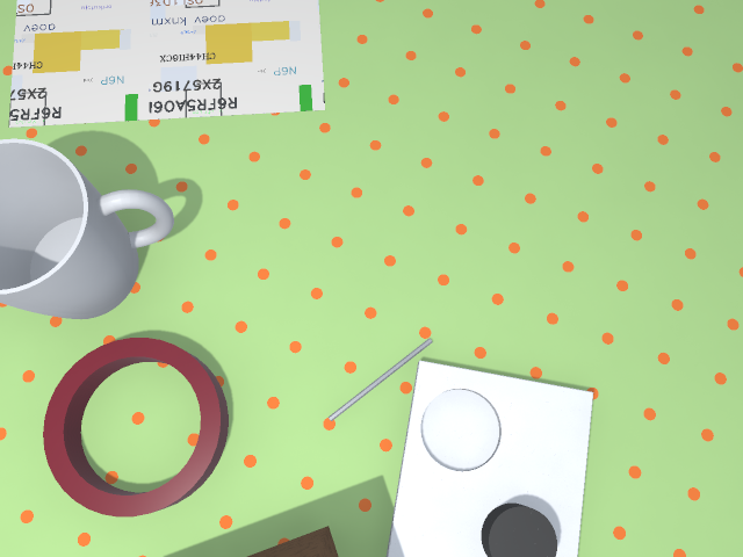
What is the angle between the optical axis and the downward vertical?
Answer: ~14 deg.
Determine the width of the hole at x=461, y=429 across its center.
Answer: ~2 in.
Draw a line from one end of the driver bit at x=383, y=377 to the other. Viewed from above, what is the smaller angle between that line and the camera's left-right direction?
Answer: ~38 deg.
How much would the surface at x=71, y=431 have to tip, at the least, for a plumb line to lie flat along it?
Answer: ~0 deg.
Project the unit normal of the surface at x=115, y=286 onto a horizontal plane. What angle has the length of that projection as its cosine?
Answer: ~6 deg.
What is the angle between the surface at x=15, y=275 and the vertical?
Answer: ~6 deg.
